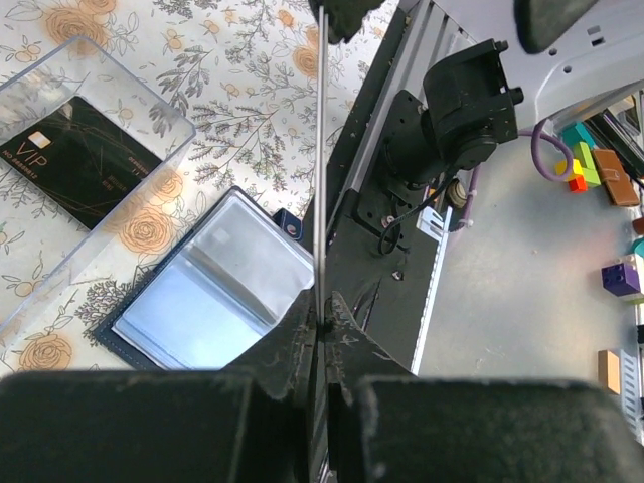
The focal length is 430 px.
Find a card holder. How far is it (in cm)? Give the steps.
Position in the image: (214, 292)
Edges: (154, 362), (279, 228)
Size in the image = √((279 - 154)² + (362 - 228)²) = 183 px
True size ≈ 13.3 cm
Distance from the camera = focal length · true size / size in the image = 430 · 13.3 / 183 = 31.3 cm
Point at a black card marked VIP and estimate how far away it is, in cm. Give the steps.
Position in the image: (78, 173)
Edges: (37, 122), (126, 195)
Size in the image = √((126 - 37)² + (195 - 122)²) = 115 px
True size ≈ 7.7 cm
Distance from the camera = focal length · true size / size in the image = 430 · 7.7 / 115 = 28.8 cm
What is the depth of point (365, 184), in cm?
43.8
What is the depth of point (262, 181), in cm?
38.6
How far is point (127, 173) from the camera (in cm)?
32.0
